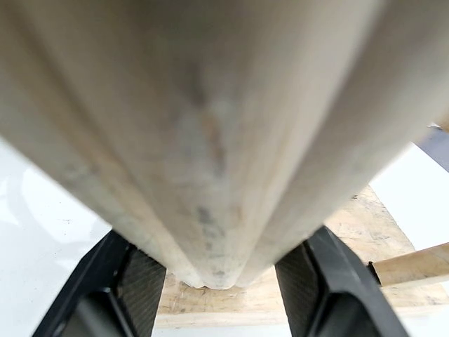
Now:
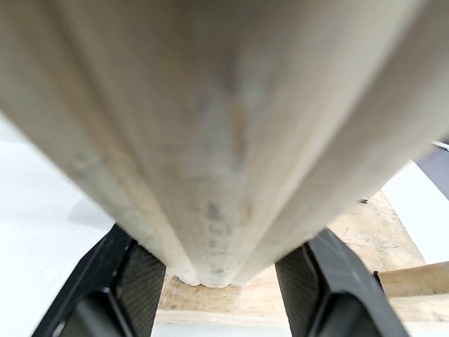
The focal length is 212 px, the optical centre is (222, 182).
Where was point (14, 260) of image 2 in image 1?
[14, 317]
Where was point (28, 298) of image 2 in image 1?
out of view
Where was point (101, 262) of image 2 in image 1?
on the gripper
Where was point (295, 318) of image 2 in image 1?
on the gripper
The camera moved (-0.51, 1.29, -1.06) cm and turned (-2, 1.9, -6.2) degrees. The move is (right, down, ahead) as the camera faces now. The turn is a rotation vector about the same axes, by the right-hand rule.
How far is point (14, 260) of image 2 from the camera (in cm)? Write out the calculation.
Same point in image 1: (14, 317)
Lens distortion: too large to triangulate
Depth by eye ≈ 12.9 cm
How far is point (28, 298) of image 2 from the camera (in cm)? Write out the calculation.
Same point in image 1: out of view, so can't triangulate
Depth by eye ≈ 11.9 cm
